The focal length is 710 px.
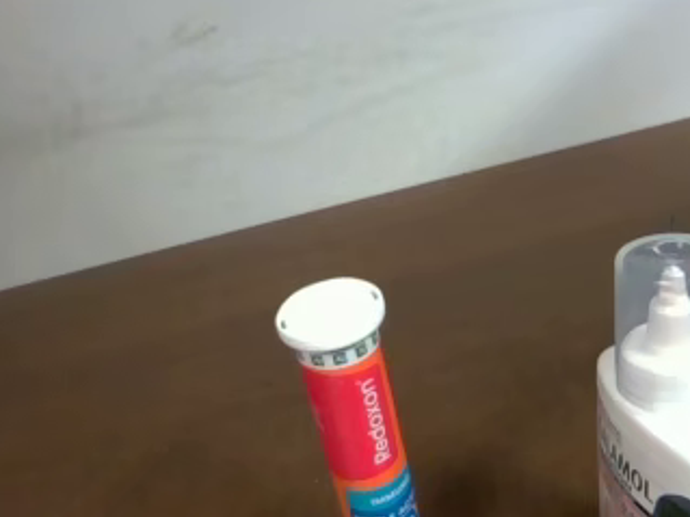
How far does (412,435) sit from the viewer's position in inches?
14.02

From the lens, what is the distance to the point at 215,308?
0.52 metres

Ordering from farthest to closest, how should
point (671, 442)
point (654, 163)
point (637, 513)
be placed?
point (654, 163) → point (637, 513) → point (671, 442)

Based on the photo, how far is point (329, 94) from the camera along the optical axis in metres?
0.60

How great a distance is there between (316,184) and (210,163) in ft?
0.31

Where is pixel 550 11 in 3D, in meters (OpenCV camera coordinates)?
(0.168, -0.202, 0.595)

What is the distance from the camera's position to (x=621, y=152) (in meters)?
0.60

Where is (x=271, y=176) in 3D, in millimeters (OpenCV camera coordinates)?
(-66, -72, 626)

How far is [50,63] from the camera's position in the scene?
567 mm

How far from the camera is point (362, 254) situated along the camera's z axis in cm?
54.5

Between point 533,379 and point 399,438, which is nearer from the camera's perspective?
point 399,438

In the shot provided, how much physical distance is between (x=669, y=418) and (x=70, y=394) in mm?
376

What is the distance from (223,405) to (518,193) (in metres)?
0.30

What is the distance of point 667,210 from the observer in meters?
0.50

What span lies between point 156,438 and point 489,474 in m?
0.19

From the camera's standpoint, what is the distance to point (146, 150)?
1.984 ft

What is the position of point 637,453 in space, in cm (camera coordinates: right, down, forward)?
(8.7, 5.8, 21.2)

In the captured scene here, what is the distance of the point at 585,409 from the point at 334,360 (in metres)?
0.19

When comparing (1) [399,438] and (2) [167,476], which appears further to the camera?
(2) [167,476]

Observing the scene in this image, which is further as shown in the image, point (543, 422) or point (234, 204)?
point (234, 204)

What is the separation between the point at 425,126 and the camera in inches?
24.54

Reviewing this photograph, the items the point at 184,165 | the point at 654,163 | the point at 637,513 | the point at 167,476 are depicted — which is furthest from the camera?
the point at 184,165

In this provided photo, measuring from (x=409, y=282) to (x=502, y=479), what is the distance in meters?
0.19
